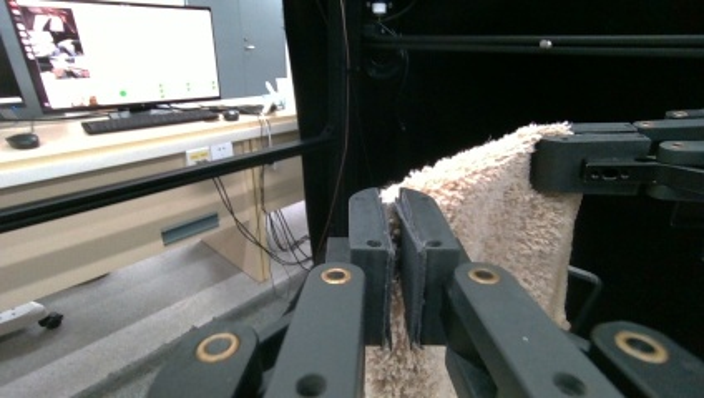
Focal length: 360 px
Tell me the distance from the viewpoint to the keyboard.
4.2 feet
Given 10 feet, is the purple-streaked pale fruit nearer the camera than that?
not in view
